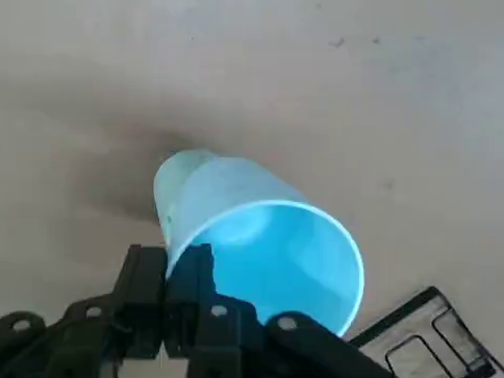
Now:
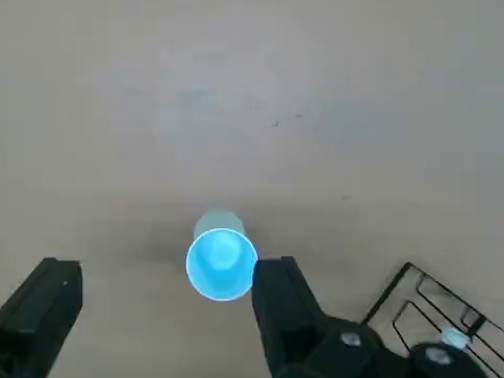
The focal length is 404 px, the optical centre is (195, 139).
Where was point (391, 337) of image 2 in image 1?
hidden
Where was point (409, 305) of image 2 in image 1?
[416, 340]
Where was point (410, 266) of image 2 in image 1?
[436, 294]
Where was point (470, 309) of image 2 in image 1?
[480, 358]
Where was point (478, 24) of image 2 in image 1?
out of view
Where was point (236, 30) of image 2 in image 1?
out of view
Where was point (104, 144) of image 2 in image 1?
out of view
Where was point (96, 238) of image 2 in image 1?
out of view
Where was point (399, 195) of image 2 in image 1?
[462, 199]
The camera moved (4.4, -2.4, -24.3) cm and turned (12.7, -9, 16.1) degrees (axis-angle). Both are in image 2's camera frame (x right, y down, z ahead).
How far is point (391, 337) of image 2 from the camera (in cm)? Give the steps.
Same point in image 1: hidden, so can't triangulate
Depth ≈ 57.5 cm
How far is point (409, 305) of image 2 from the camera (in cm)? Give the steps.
Same point in image 1: (416, 340)
Lens distortion: small
With the camera's turn undone = (416, 340) rotated by (-12.7, 9, -16.1) degrees = (626, 399)
Parallax in x = 626 - 409 = 217 px
Pixels from centre = 626 - 195 = 431 px
Depth = (focal length × move right - pixels from centre × move ahead) / parallax = (404 × 4.4 - 431 × (-24.3)) / 217 = (1777.6 - (-10473.3)) / 217 = 12250.9 / 217 = 56.5 cm
